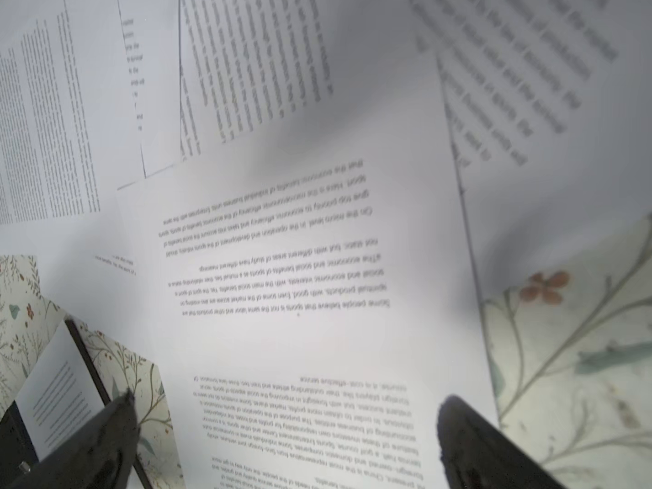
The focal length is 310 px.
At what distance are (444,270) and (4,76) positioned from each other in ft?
1.301

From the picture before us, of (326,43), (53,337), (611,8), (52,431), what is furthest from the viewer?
(52,431)

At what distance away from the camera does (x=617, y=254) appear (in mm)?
106

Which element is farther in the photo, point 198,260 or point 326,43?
point 198,260

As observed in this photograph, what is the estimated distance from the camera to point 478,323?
0.411 feet

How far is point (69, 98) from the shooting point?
0.694 feet

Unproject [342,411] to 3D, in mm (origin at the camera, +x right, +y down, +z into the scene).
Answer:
(7, 78, 157)

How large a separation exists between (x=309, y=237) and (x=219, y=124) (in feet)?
0.248

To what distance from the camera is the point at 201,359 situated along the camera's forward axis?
0.195 m

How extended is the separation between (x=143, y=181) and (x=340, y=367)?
164 millimetres

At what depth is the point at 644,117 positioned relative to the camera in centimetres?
9.9

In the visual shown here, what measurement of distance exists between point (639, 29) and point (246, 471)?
25.6 centimetres

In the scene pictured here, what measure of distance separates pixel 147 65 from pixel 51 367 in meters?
0.311

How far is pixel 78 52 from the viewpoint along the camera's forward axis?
7.80 inches

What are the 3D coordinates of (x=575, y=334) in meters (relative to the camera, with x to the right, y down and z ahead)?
(0.082, 0.028, 0.114)

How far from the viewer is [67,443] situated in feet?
0.212

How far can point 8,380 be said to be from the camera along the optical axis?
36.7 centimetres

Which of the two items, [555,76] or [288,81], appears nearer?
[555,76]

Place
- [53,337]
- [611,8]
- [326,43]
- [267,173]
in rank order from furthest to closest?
[53,337], [267,173], [326,43], [611,8]

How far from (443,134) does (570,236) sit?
51 millimetres

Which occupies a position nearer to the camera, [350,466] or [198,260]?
[350,466]

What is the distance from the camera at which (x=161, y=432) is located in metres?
0.230

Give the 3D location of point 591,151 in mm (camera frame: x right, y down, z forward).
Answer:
(80, -27, 104)
